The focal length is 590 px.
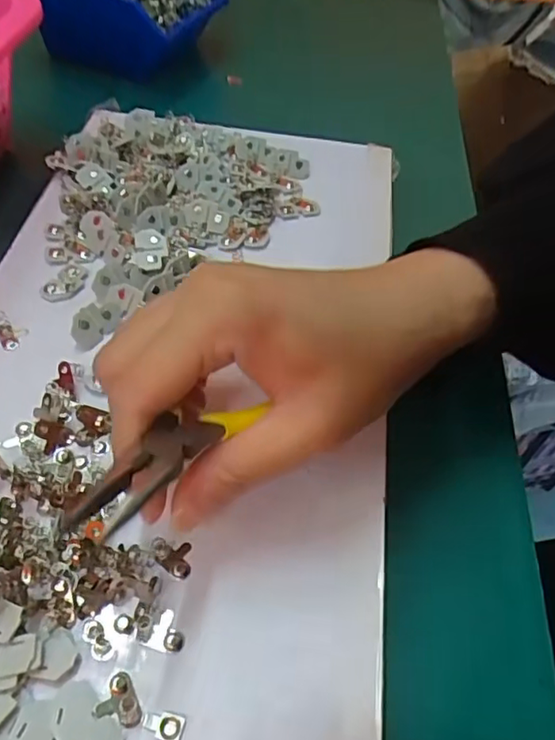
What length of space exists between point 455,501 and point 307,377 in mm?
127

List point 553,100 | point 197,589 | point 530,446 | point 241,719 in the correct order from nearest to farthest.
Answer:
point 241,719 → point 197,589 → point 530,446 → point 553,100

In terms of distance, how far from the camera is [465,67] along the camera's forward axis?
38.58 inches

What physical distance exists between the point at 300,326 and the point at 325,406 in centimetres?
2.7

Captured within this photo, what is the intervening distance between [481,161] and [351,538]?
0.990 meters

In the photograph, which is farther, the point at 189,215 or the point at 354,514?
the point at 189,215

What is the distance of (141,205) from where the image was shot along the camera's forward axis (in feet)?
1.091

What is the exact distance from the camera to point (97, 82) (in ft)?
1.659

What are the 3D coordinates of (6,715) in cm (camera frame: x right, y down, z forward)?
(-8.4, 10.8, 17.6)

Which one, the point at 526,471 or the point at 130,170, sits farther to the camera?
the point at 526,471

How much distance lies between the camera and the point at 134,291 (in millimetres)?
290

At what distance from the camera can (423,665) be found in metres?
0.229

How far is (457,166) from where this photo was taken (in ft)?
3.833

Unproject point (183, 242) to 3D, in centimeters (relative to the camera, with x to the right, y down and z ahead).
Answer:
(-5.1, -6.9, 32.1)

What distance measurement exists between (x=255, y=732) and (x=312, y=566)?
0.059 m

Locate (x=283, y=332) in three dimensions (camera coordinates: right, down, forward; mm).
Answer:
(2, -12, 189)

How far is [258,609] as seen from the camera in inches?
8.22

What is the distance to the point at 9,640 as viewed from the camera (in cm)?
18.7

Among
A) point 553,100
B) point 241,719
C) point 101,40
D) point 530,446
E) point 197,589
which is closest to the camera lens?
point 241,719

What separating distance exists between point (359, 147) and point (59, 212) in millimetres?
199

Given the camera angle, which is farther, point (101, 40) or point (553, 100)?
point (553, 100)

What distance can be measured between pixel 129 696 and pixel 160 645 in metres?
0.018

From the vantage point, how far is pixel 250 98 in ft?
3.296
